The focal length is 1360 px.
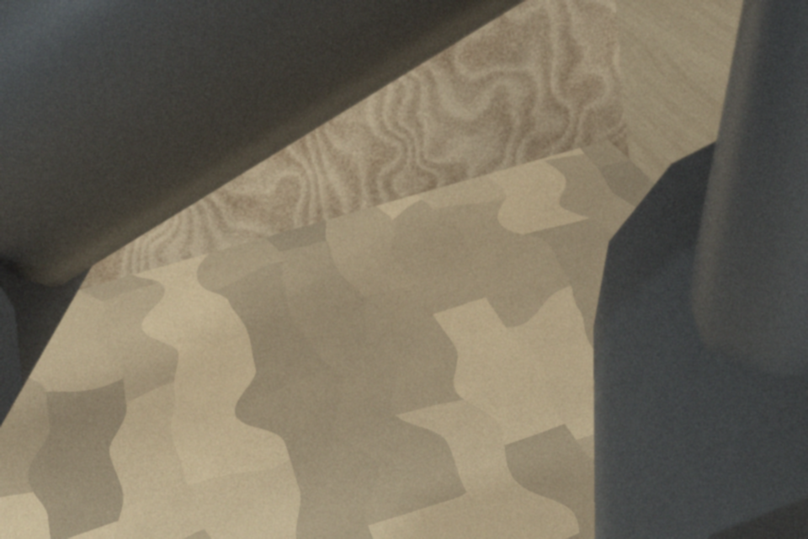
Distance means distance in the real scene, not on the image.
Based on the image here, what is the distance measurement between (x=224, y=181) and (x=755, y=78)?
0.431 ft

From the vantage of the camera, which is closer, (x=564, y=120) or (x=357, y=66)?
(x=357, y=66)

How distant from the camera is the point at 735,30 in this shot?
8.712 ft

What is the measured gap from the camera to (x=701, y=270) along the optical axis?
0.229m

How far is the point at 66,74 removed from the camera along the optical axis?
25.7 cm

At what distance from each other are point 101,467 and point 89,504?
25mm

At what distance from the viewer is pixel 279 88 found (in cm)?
24.9

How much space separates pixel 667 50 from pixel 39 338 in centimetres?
240.5

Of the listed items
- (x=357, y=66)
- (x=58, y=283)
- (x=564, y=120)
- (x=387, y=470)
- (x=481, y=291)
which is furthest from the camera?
(x=564, y=120)

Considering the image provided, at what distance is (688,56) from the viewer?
258.8cm

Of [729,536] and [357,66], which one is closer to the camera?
[729,536]

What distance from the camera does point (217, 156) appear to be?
272mm

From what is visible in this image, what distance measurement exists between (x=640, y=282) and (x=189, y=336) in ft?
1.521

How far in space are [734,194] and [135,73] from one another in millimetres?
111

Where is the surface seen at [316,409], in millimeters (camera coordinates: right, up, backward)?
(-40, -65, -628)

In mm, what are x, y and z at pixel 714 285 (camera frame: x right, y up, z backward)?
(50, -3, -219)

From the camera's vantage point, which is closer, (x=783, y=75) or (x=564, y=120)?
(x=783, y=75)

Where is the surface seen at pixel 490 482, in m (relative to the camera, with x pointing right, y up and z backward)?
(0.036, -0.088, -0.565)

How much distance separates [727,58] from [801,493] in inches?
97.21

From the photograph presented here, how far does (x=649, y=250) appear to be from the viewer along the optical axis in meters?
0.268

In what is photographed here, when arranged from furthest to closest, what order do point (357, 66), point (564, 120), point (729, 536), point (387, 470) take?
point (564, 120)
point (387, 470)
point (357, 66)
point (729, 536)

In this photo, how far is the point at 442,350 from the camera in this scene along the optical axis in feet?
2.136

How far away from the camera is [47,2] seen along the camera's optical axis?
0.253 metres
